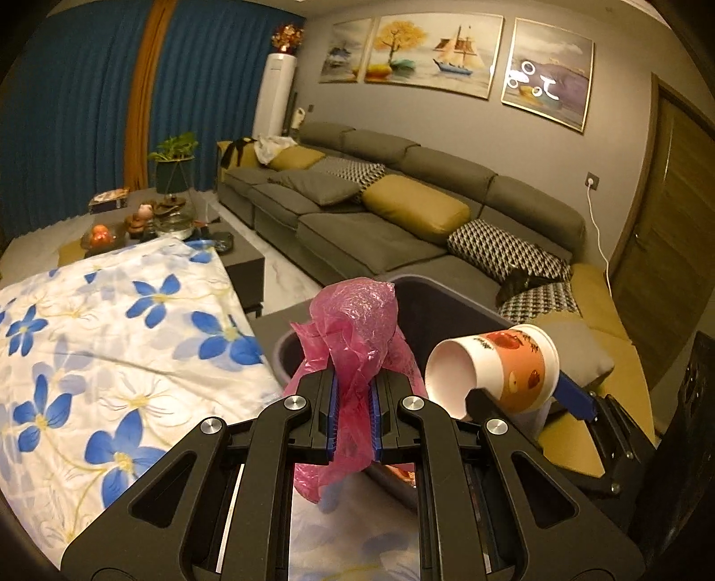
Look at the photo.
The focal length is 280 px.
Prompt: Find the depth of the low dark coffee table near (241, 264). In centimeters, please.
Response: About 87.3 centimeters from the camera.

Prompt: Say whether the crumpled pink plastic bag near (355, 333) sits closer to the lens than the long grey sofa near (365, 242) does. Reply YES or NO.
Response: YES

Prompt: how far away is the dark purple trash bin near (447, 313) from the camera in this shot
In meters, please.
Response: It's roughly 0.333 meters from the lens.

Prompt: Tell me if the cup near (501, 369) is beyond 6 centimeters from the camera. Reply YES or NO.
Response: YES

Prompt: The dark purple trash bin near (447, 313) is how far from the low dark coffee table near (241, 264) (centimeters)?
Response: Approximately 74.4 centimeters.

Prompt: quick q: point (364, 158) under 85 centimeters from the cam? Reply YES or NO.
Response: NO

